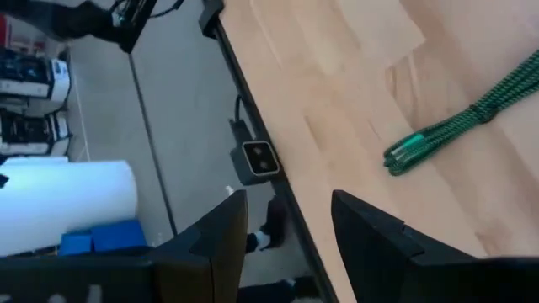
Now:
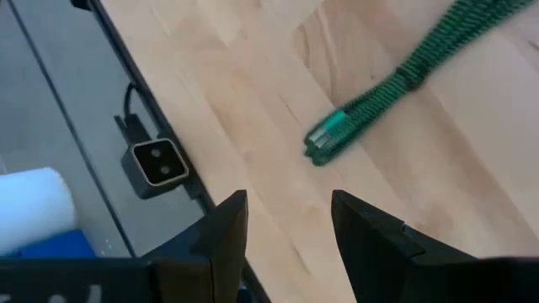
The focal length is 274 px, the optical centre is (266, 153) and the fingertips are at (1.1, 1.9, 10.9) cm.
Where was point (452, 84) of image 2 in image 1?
[520, 122]
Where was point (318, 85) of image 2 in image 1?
[401, 112]
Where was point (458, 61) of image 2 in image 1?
[526, 105]
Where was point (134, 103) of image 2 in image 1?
[241, 111]
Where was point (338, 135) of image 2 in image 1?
[413, 152]
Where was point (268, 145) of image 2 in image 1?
[351, 155]
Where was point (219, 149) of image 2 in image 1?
[307, 154]
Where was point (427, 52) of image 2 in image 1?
[497, 95]
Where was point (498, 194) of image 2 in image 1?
out of view
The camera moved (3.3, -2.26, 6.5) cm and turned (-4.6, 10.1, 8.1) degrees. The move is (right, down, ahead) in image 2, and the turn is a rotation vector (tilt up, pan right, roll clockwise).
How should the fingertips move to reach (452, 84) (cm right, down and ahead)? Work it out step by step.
In image 1: (520, 122)
Lens distortion: small, but the point shifts too little to triangulate reliably
Estimated depth ≈ 15.3 cm
Right of the camera = (x - centre x) · depth / focal length = (452 - 266) · 15.3 / 274 = 10.4 cm
Down from the camera = (y - centre y) · depth / focal length = (84 - 153) · 15.3 / 274 = -3.9 cm
From the fingertips = (right, down, depth) - fingertips = (10.4, -3.9, 15.3) - (1.1, 1.9, 10.9) = (9.3, -5.8, 4.4) cm
Would the fingertips close on that exact spot? no
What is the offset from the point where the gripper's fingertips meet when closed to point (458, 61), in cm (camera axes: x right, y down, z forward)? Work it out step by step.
In image 1: (526, 105)
Lens distortion: small
Without the rotation = (526, 105) rotated by (4.6, -10.1, -8.1) degrees = (442, 61)
Disparity in x = 442 - 458 = -16 px
Pixels from centre = 442 - 266 = 176 px
Depth = (focal length · move right - pixels from centre · move ahead) / disparity = (274 · 3.3 - 176 · 6.5) / (-16) = (904.2 - 1144) / (-16) = -239.8 / (-16) = 15.0 cm
Right of the camera = (x - centre x) · depth / focal length = (458 - 266) · 15.0 / 274 = 10.5 cm
Down from the camera = (y - centre y) · depth / focal length = (61 - 153) · 15.0 / 274 = -5.0 cm
From the fingertips = (right, down, depth) - fingertips = (10.5, -5.0, 15.0) - (1.1, 1.9, 10.9) = (9.4, -6.9, 4.1) cm
Would the fingertips close on that exact spot? no
